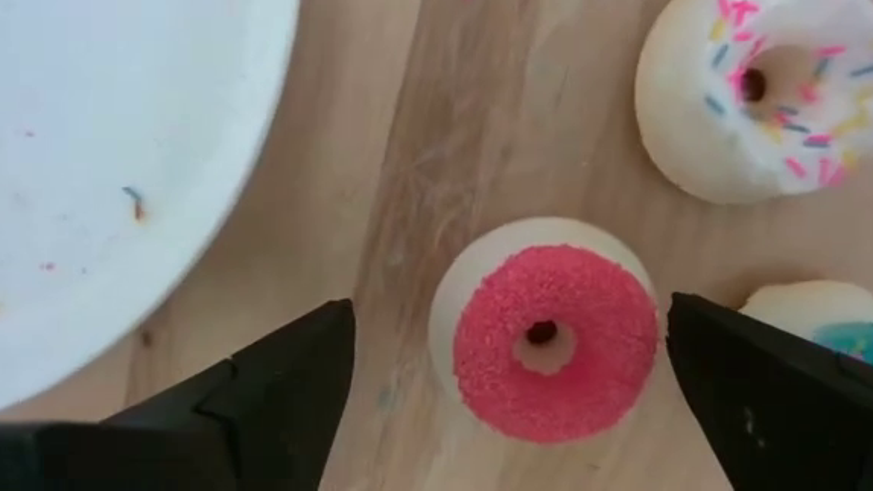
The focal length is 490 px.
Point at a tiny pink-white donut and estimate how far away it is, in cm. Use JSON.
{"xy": [774, 78], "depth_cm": 10.4}
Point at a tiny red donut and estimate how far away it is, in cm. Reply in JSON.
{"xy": [557, 336], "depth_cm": 10.3}
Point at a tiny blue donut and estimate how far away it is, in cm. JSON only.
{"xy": [850, 336], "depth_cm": 10.3}
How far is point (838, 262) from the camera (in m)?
0.123
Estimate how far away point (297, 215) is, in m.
0.111
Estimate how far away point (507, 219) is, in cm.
11.5
